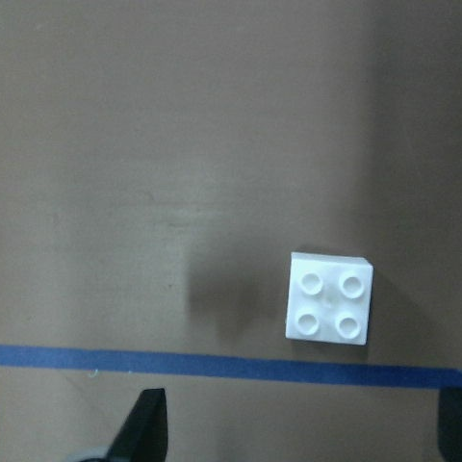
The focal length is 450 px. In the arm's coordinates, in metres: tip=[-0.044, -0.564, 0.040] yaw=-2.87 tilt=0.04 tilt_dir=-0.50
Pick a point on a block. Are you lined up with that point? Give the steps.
Block: at (330, 288)
Going straight down, the gripper lands at: (301, 354)
Offset right in the image: about 0.012 m
Offset up in the image: about 0.034 m
Image right, in the arm's axes = (cos(yaw), sin(yaw)) = (cos(-2.87), sin(-2.87)) = (-0.963, -0.268)
Image up, in the arm's axes = (-sin(yaw), cos(yaw)) = (0.268, -0.963)
Move = offset right * image right + offset up * image up = 0.012 * (-0.963, -0.268) + 0.034 * (0.268, -0.963) = (-0.002, -0.036) m
Target = tip + move = (-0.044, -0.564) + (-0.002, -0.036) = (-0.046, -0.600) m
Length of the move = sqrt((-0.002)^2 + (-0.036)^2) = 0.036 m
Lined up (within 0.02 m)? 0.036 >= 0.02, so no
